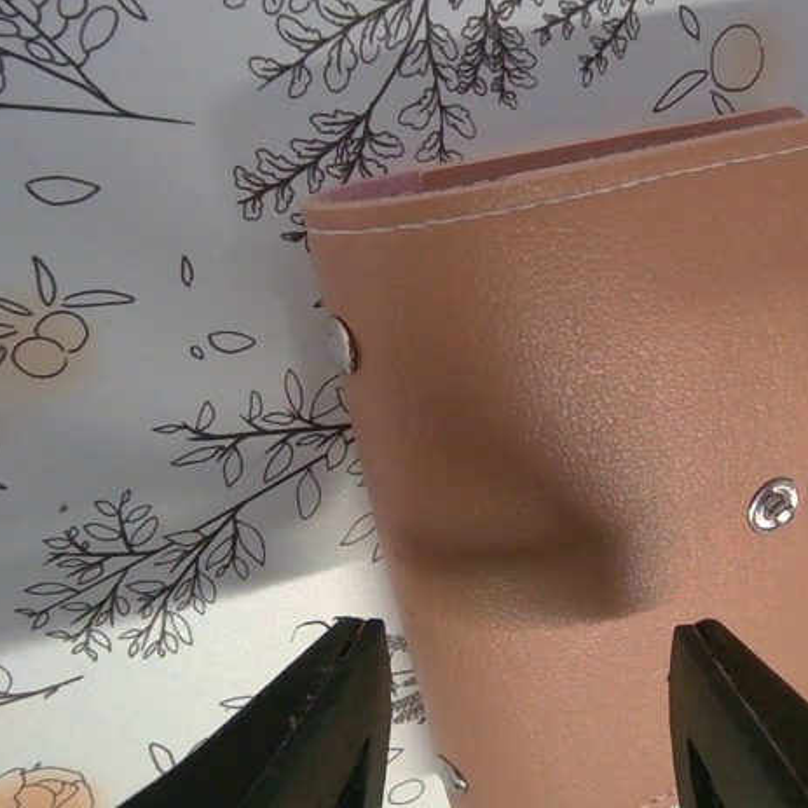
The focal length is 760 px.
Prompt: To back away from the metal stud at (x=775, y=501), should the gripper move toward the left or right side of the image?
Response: left

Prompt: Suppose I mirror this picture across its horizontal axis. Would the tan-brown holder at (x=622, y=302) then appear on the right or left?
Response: right

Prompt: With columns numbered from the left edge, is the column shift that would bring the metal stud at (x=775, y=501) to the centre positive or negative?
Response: negative

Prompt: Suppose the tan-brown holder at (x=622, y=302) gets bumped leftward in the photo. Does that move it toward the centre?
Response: yes

